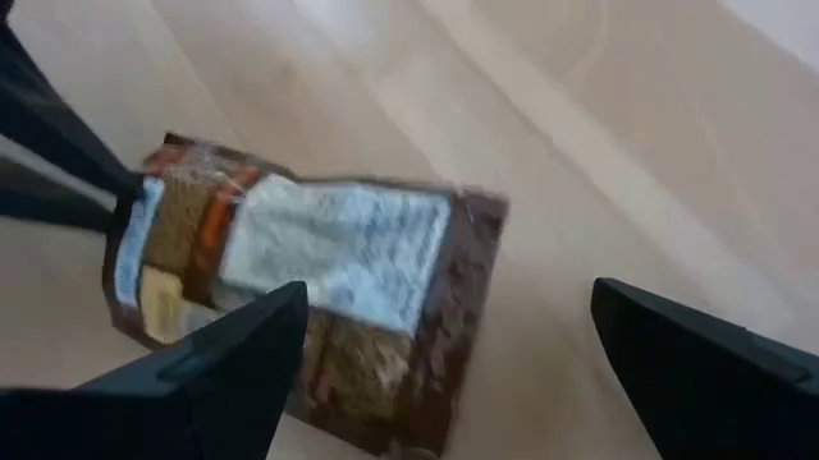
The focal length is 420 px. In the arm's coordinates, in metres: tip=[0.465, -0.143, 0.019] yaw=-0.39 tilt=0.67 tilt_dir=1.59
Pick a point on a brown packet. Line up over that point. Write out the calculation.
Brown packet: pixel (376, 391)
Where the gripper would land: (454, 302)
Error right in the image ≈ -0.022 m
Error up in the image ≈ -0.025 m
Image right, in the arm's axes = (cos(yaw), sin(yaw)) = (cos(-0.39), sin(-0.39)) = (0.925, -0.380)
Image up, in the arm's axes = (-sin(yaw), cos(yaw)) = (0.380, 0.925)
Move = error right * image right + error up * image up = -0.022 * (0.925, -0.380) + (-0.025) * (0.380, 0.925) = (-0.030, -0.015) m
New position = tip + move = (0.465, -0.143) + (-0.030, -0.015) = (0.435, -0.158) m
Length of the move = sqrt((-0.030)^2 + (-0.015)^2) = 0.034 m
Already lined up (within 0.02 m)? 0.034 >= 0.02, so no
